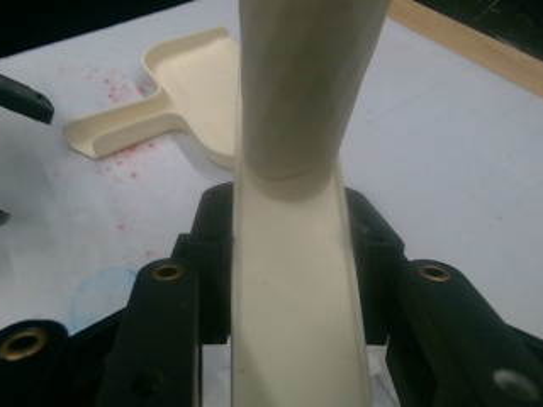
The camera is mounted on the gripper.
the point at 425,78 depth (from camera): 35.4 cm
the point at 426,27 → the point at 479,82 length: 12.6 cm
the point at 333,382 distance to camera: 7.1 cm
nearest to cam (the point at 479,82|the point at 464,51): the point at 479,82
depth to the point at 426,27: 44.1 cm
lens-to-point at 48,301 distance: 20.6 cm
